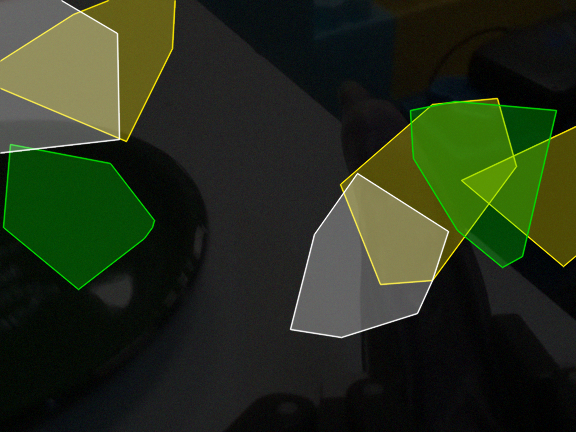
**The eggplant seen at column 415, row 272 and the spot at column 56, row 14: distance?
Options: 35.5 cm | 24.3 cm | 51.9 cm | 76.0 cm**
51.9 cm

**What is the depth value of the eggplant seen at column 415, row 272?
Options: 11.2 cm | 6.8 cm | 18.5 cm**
18.5 cm

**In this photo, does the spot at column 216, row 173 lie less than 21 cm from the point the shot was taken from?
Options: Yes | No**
No

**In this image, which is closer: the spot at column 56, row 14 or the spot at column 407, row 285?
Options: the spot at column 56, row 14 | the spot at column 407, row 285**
the spot at column 407, row 285

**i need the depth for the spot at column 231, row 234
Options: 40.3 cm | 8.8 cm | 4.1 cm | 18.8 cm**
40.3 cm

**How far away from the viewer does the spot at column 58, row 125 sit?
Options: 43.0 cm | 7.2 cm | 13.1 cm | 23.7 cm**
43.0 cm

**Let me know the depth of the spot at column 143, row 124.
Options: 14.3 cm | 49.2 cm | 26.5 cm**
49.2 cm

